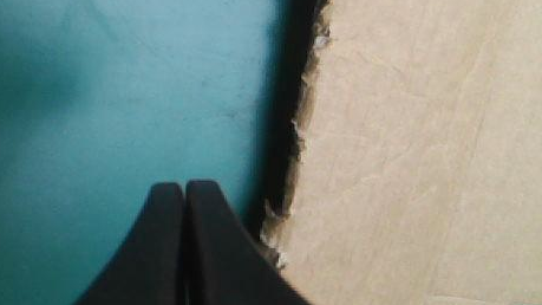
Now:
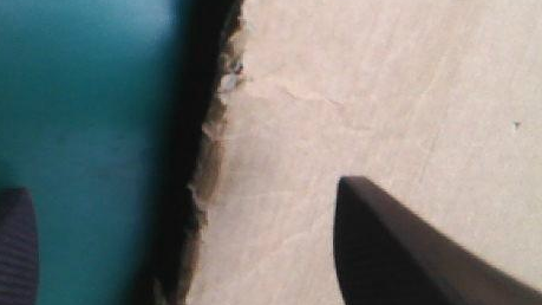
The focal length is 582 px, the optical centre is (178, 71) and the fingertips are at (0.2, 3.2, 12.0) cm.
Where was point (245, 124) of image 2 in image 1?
[331, 76]
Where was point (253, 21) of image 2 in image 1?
[336, 0]
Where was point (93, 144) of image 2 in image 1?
[224, 90]
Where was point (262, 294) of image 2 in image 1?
[346, 222]
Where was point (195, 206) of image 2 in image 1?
[296, 135]
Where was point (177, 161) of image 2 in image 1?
[280, 112]
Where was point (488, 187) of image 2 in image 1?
[534, 171]
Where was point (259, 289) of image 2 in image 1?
[343, 215]
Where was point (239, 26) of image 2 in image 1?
[327, 2]
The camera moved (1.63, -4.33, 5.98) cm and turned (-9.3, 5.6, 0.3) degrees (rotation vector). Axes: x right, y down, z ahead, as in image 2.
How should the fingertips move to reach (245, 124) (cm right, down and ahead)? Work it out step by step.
Same point in image 1: (331, 76)
Lens distortion: small
Corrected for the turn = (331, 76) rotated by (9.3, -5.6, -0.3) degrees = (273, -19)
Disparity in y = -19 - 124 = -143 px
Pixels from centre = -19 - 71 = -90 px
Depth = (focal length · move down - pixels from centre · move ahead) / disparity = (582 · (-4.33) - (-90) · 5.98) / (-143) = (-2520.06 - (-538.2)) / (-143) = -1981.86 / (-143) = 13.9 cm
Right of the camera = (x - centre x) · depth / focal length = (245 - 178) · 13.9 / 582 = 1.6 cm
Down from the camera = (y - centre y) · depth / focal length = (124 - 71) · 13.9 / 582 = 1.3 cm
From the fingertips = (right, down, depth) - fingertips = (1.6, 1.3, 13.9) - (0.2, 3.2, 12.0) = (1.4, -1.9, 1.9) cm
Between the fingers? no
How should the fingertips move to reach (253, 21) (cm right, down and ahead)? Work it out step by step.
Same point in image 1: (336, 0)
Lens distortion: small
Corrected for the turn = (336, 0) rotated by (9.3, -5.6, -0.3) degrees = (280, -97)
Disparity in y = -97 - 21 = -118 px
Pixels from centre = -97 - 71 = -168 px
Depth = (focal length · move down - pixels from centre · move ahead) / disparity = (582 · (-4.33) - (-168) · 5.98) / (-118) = (-2520.06 - (-1004.64)) / (-118) = -1515.42 / (-118) = 12.8 cm
Right of the camera = (x - centre x) · depth / focal length = (253 - 178) · 12.8 / 582 = 1.6 cm
Down from the camera = (y - centre y) · depth / focal length = (21 - 71) · 12.8 / 582 = -1.1 cm
From the fingertips = (right, down, depth) - fingertips = (1.6, -1.1, 12.8) - (0.2, 3.2, 12.0) = (1.4, -4.3, 0.8) cm
Between the fingers? no
